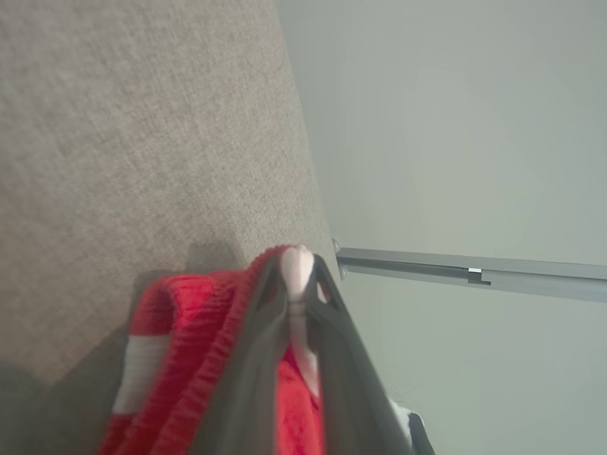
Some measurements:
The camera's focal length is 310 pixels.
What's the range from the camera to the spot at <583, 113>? 35 cm
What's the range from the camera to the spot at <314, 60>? 42 cm
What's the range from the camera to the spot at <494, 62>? 36 cm
